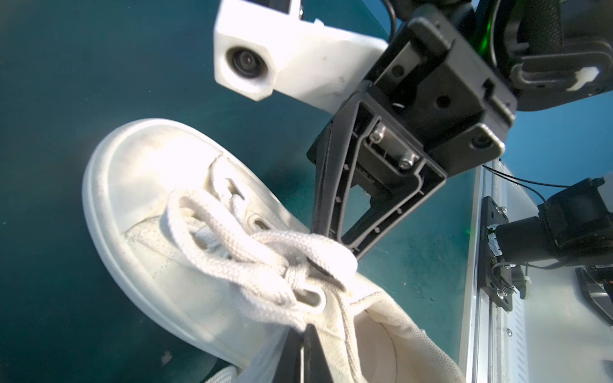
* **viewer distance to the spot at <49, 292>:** 113 mm
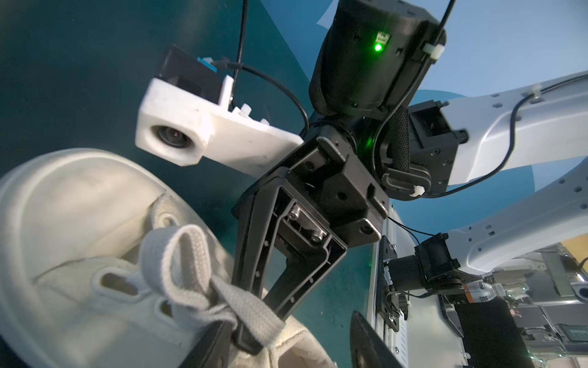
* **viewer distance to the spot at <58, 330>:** 84 mm
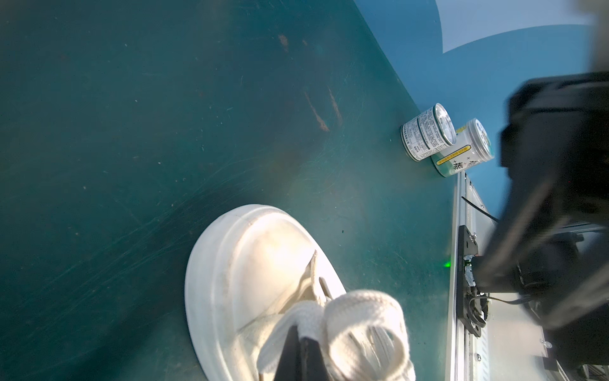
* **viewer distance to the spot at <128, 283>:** 119 mm
